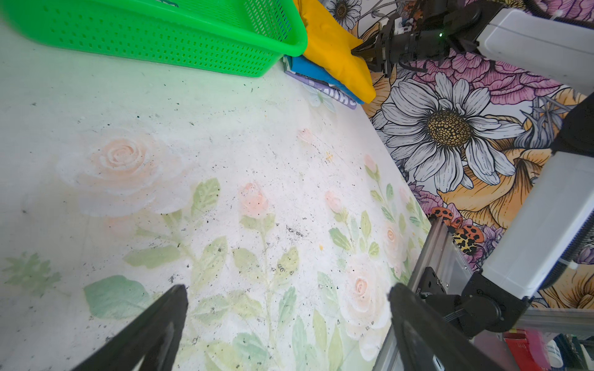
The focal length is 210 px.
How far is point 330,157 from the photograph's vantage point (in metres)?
0.424

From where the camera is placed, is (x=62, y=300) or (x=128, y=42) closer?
(x=62, y=300)

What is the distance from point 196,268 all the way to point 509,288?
1.398 ft

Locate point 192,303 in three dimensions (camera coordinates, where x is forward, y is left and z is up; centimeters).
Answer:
(20.7, 9.7, -11.6)

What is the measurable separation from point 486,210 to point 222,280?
26.50 inches

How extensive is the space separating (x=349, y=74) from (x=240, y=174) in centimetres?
32.8

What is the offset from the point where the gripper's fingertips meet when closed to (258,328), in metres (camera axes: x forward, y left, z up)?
(0.138, 0.034, -0.105)

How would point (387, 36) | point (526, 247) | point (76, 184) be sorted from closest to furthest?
point (76, 184)
point (526, 247)
point (387, 36)

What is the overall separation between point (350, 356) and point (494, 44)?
514 millimetres

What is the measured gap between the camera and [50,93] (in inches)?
8.07

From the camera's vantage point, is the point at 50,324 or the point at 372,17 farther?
the point at 372,17

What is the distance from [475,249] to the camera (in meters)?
0.591

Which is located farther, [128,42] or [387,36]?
[387,36]

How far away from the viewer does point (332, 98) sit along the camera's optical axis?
1.703 feet

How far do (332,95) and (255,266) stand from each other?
1.347 ft

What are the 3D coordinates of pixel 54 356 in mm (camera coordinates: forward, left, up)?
(150, 169, -120)

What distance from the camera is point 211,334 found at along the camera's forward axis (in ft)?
0.678

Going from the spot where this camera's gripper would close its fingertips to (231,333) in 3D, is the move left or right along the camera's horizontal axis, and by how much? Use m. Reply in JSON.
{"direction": "left", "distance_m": 0.060}

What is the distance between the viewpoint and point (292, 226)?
1.015ft

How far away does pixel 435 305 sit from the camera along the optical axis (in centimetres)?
37.1

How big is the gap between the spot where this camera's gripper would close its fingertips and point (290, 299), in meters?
0.196

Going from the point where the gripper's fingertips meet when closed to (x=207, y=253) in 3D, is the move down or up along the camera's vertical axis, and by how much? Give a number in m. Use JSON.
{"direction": "down", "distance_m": 0.027}

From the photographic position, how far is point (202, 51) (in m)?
0.275

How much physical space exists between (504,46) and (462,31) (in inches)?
2.92

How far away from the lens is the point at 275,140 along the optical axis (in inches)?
13.93

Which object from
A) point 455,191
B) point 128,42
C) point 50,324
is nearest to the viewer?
point 50,324

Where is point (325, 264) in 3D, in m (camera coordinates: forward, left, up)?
(0.318, -0.055, -0.123)
